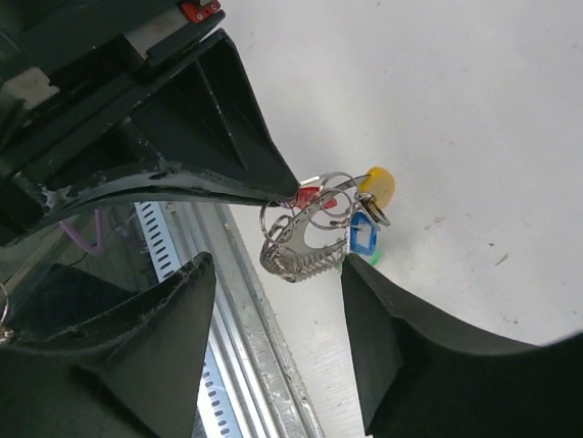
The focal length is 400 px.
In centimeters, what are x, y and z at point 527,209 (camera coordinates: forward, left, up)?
(37.6, -22.2, 0.9)

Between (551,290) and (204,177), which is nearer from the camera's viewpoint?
(204,177)

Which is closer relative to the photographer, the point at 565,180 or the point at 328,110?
the point at 565,180

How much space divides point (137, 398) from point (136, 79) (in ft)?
0.305

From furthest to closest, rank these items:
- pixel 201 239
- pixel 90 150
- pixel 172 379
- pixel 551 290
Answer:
pixel 201 239
pixel 551 290
pixel 90 150
pixel 172 379

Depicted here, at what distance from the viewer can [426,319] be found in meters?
0.086

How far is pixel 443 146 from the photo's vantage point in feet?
1.351

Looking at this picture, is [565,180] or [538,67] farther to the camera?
[538,67]

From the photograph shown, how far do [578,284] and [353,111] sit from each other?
27.4 centimetres

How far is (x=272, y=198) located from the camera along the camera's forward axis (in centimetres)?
18.5

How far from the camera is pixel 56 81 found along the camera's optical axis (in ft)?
0.324

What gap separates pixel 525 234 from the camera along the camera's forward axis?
1.225 feet

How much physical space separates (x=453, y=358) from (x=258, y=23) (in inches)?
21.41

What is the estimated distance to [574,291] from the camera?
35.3 cm

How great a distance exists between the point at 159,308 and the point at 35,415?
44mm

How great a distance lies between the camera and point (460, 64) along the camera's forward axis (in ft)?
1.378

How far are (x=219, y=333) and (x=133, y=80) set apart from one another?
38.8 centimetres

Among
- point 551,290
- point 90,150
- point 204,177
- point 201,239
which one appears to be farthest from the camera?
point 201,239

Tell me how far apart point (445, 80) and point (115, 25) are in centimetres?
39.1

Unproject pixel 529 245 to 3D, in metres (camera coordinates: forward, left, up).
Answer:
(0.371, -0.220, -0.024)

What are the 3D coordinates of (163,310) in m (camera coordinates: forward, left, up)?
(0.088, 0.028, -0.020)

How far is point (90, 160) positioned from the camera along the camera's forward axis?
117 mm

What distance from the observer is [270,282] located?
45.0 cm
